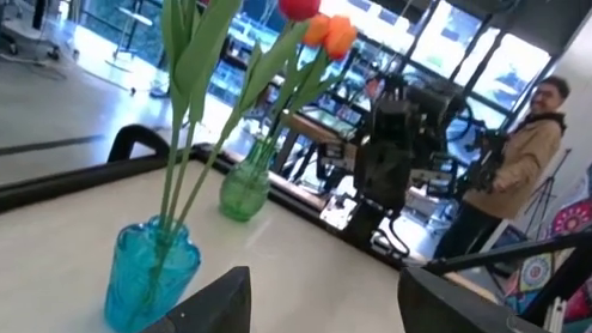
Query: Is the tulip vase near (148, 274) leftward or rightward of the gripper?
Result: left
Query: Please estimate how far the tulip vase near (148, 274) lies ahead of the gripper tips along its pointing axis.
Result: 17.2cm
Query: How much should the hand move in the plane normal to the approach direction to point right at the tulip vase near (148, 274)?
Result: left 12.1cm, down 8.9cm
